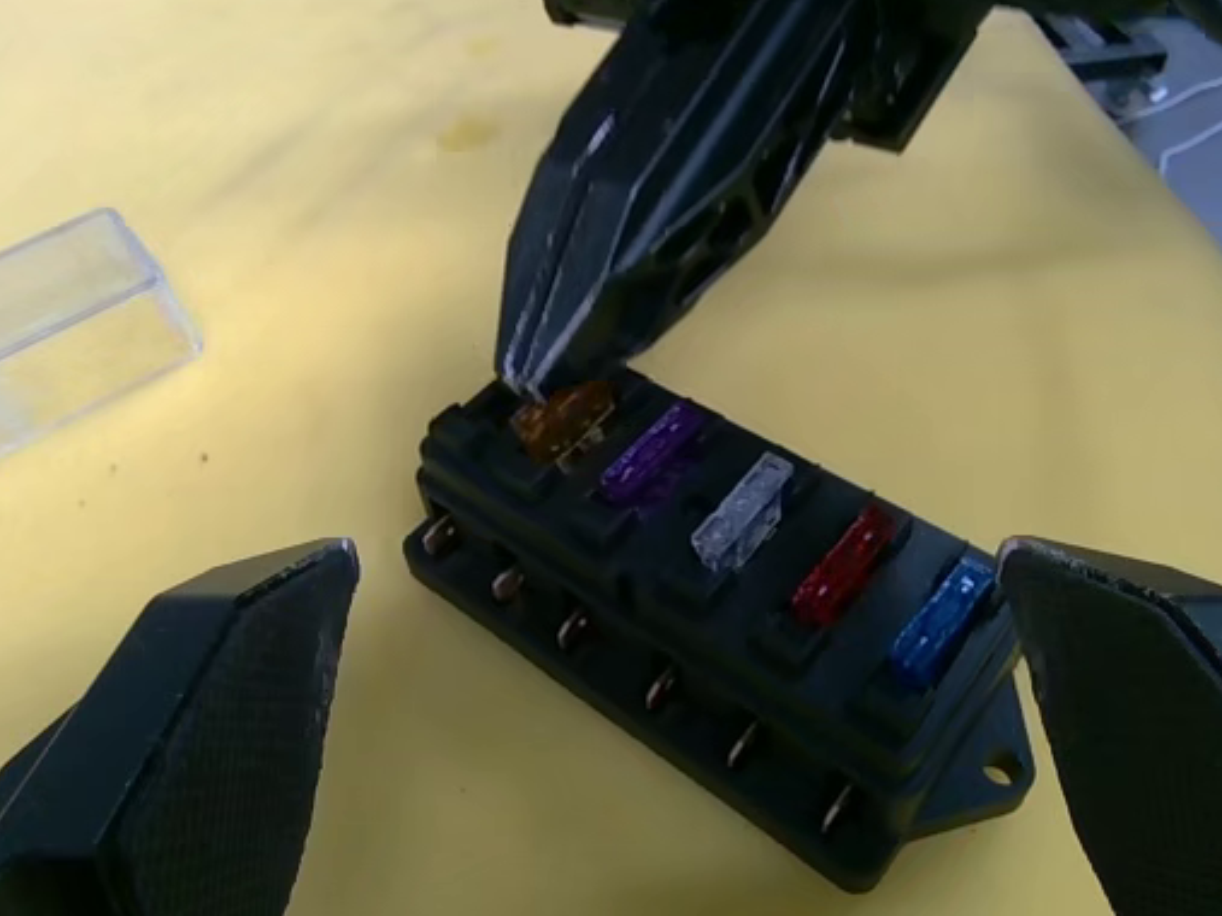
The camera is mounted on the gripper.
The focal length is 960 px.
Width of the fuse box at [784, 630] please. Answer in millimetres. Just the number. 50
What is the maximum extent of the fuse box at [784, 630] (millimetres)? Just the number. 103
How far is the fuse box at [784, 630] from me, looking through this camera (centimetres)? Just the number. 13.1
